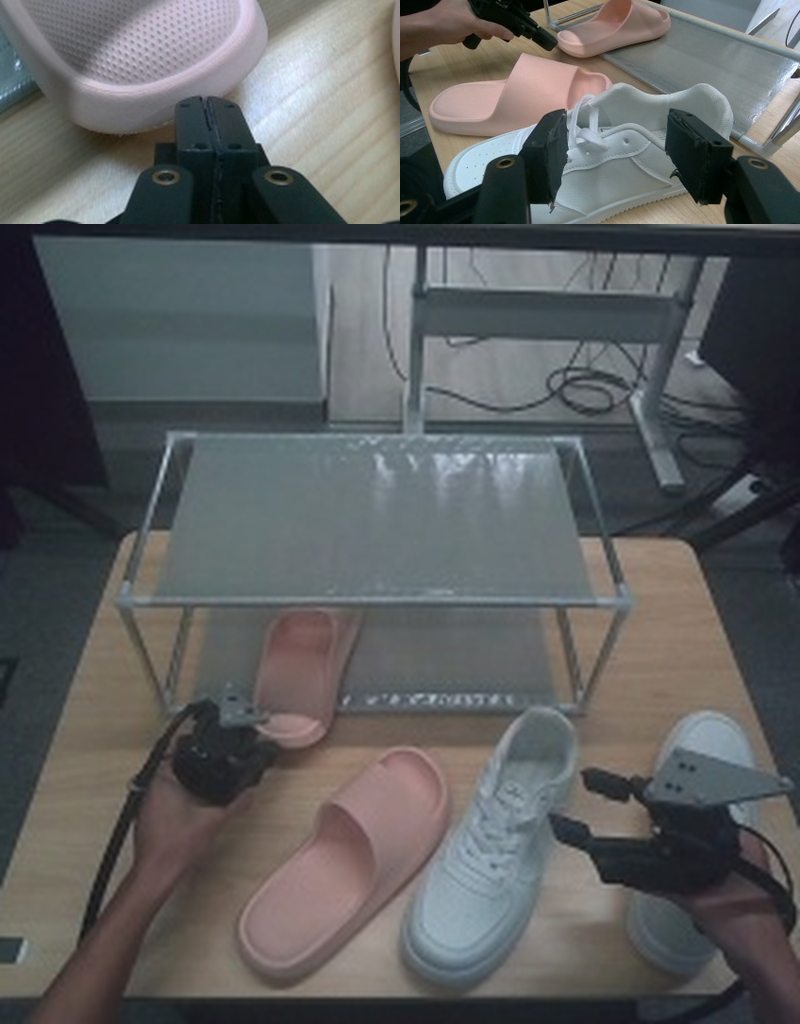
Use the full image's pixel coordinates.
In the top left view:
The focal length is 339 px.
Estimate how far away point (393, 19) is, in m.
0.159
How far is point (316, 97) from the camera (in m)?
0.145
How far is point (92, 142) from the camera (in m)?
0.139
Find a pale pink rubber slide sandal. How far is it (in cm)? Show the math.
Location: (156, 30)
Endpoints: (10, 38), (266, 38)
Size in pixels = 266 - 10 = 256 px
True size ≈ 8.7 cm
Depth = focal length × true size / size in pixels = 339 × 8.7 / 256 = 11.5 cm
